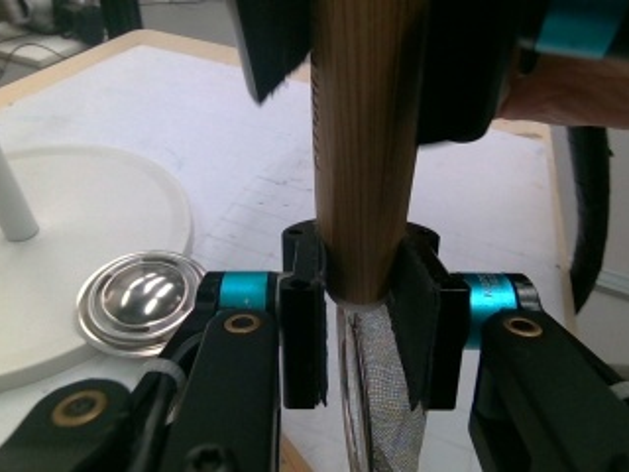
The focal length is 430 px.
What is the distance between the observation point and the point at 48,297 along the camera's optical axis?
0.773 ft

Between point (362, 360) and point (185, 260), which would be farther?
point (185, 260)

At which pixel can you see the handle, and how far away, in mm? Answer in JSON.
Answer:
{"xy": [360, 148], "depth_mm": 79}

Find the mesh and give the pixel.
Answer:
(384,384)

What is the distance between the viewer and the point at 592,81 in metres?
0.16

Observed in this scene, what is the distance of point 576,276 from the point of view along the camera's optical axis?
11.97 inches

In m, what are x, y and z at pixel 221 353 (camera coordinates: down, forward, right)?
(0.017, 0.063, -0.014)

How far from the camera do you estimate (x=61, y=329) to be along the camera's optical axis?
0.22 meters

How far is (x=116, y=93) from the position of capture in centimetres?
43.9

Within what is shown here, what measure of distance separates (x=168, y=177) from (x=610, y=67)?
0.28 metres

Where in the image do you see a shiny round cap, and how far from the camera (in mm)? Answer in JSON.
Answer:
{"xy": [140, 295], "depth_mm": 235}

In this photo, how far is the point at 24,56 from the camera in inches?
72.72

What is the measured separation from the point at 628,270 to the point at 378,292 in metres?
1.43

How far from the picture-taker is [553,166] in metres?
0.41

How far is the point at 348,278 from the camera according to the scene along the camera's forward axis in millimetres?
97

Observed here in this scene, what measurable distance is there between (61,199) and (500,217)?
0.33m

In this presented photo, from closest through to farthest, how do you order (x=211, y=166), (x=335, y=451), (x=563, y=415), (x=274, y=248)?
(x=563, y=415), (x=335, y=451), (x=274, y=248), (x=211, y=166)

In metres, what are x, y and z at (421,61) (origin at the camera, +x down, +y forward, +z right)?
(-0.029, 0.072, 0.018)

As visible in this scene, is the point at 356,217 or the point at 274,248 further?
the point at 274,248

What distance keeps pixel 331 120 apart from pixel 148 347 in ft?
0.59
